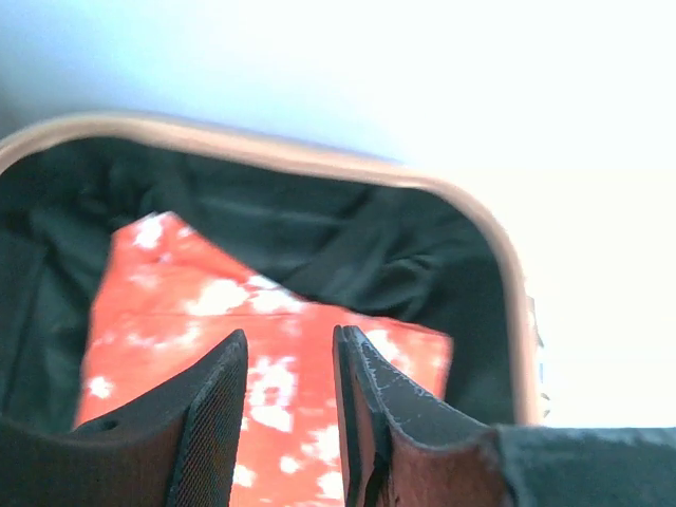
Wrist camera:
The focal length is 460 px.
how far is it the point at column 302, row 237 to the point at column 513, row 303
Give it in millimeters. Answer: 178 mm
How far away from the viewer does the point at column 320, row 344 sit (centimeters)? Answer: 34.1 cm
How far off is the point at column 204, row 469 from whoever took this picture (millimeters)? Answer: 83 mm
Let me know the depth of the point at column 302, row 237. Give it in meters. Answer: 0.382 m
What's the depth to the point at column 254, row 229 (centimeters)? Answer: 37.1 cm
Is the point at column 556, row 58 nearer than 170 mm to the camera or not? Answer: No
